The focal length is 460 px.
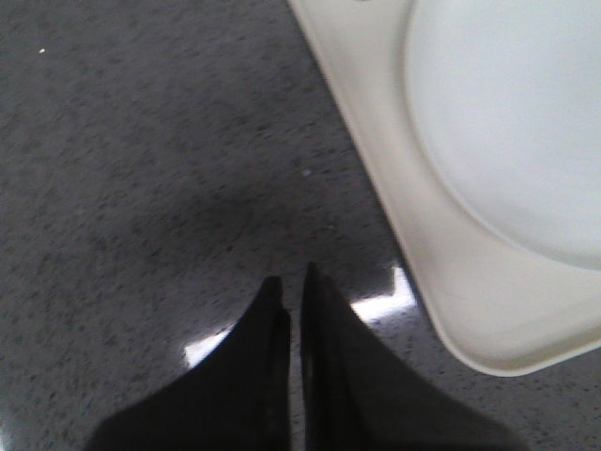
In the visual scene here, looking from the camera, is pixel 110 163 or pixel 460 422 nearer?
pixel 460 422

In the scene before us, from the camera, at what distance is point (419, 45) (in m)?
0.218

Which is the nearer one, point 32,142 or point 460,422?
point 460,422

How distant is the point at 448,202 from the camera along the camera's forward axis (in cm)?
23.1

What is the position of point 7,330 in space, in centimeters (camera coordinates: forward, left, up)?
(23.1, 14.6, -6.3)

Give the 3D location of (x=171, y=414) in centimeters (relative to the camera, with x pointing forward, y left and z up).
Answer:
(6.1, 1.7, -2.7)

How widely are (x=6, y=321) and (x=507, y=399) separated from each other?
25.1 cm

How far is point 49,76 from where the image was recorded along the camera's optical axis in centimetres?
23.7

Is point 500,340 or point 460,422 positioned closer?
point 460,422

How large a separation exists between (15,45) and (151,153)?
9.0 cm

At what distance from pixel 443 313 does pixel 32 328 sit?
204 mm

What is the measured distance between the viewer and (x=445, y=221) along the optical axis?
23.1 cm

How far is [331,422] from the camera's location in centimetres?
7.5

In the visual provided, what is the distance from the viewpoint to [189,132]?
9.26 inches

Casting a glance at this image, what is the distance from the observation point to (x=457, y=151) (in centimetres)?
22.7

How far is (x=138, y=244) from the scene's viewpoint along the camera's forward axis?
0.764 ft

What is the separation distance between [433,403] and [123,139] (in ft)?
0.692

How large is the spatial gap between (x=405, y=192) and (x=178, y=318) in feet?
0.426

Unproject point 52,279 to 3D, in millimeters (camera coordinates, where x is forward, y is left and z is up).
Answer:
(232, 125, -37)

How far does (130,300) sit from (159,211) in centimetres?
4.6

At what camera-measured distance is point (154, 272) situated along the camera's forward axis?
9.14 inches
